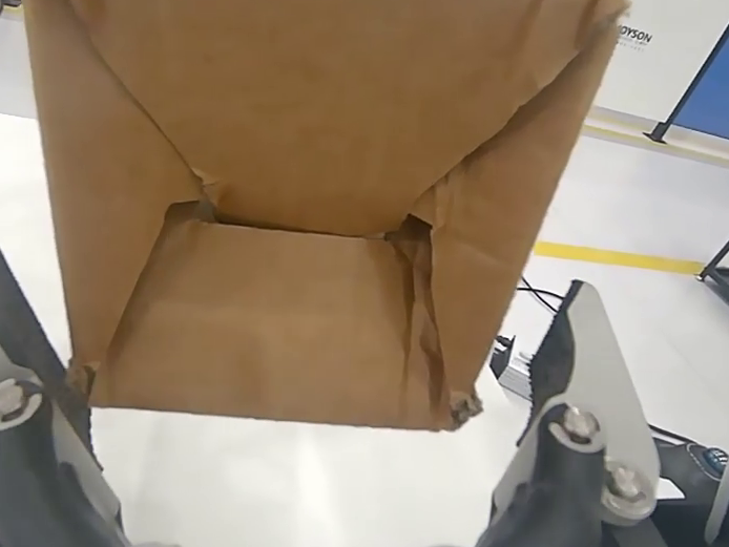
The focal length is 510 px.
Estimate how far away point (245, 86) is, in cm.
7.0
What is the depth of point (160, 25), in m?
0.06
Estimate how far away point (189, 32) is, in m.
0.06
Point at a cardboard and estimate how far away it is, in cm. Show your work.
Pixel: (306, 160)
Edges: (45, 162), (547, 203)
Size in pixels = sqrt((547 - 45)^2 + (203 - 162)^2) = 504 px
Physical size ≈ 7.6 cm
Depth = focal length * physical size / size in pixels = 510 * 7.6 / 504 = 7.7 cm
